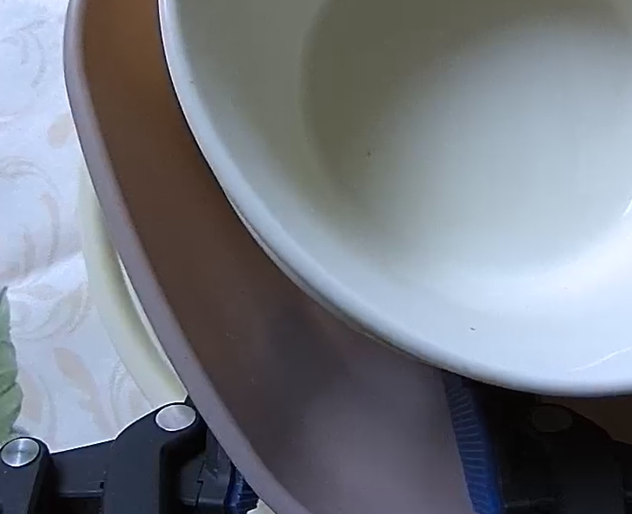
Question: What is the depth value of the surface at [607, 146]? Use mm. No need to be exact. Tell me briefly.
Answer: Around 115 mm.

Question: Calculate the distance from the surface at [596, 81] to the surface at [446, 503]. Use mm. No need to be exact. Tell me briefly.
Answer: roughly 105 mm

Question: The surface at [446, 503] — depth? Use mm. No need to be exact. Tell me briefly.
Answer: Close to 87 mm.

